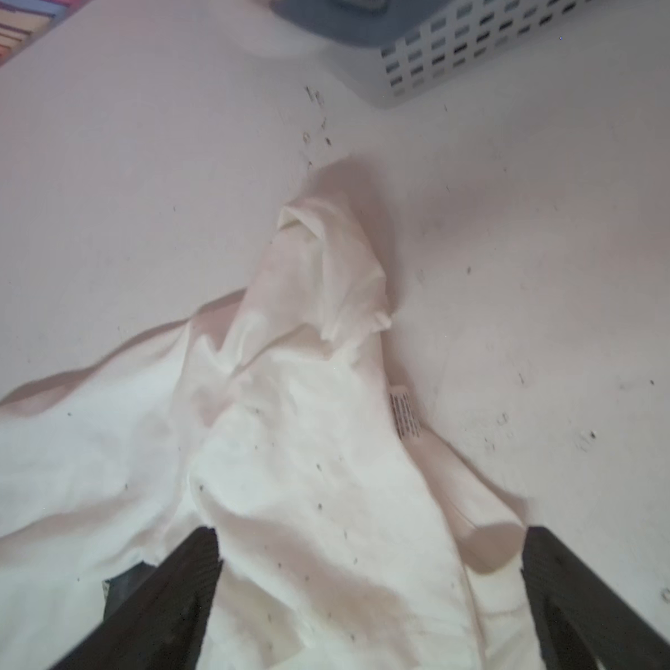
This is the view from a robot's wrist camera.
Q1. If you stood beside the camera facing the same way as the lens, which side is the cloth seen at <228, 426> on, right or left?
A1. left

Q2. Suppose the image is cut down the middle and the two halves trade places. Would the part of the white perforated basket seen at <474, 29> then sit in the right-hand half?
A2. no

